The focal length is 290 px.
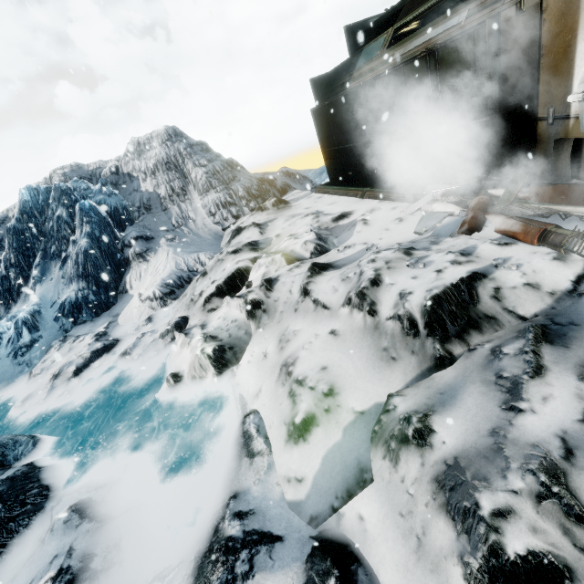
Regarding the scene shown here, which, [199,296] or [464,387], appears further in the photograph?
[199,296]

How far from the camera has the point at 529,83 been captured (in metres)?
4.77

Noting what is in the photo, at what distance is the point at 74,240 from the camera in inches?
476

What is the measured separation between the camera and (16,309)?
11242mm

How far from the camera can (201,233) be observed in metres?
12.7

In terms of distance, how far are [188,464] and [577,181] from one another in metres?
7.38

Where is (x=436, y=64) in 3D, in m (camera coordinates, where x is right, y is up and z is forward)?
(2.88, 4.53, 5.80)

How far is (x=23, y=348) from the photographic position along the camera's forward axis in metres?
9.29

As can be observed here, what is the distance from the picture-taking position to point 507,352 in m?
2.81

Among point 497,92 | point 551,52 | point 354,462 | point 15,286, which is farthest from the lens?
point 15,286

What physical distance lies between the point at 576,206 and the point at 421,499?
4.57 meters

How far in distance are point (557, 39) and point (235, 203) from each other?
11148 mm

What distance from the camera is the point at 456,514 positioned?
216 cm

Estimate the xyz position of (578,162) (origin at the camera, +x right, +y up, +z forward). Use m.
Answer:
(4.52, 2.04, 4.61)

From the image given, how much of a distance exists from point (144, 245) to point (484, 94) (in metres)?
12.0

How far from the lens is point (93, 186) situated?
14.4m

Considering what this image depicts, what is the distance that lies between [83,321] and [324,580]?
436 inches

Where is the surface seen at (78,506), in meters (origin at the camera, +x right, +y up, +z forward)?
(-2.96, -2.98, 4.04)

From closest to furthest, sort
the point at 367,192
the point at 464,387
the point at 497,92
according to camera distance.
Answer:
the point at 464,387
the point at 497,92
the point at 367,192

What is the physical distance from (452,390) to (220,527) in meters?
2.85

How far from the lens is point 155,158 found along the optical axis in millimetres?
13914

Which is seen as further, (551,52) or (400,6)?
(400,6)

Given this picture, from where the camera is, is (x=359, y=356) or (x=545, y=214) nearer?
(x=359, y=356)
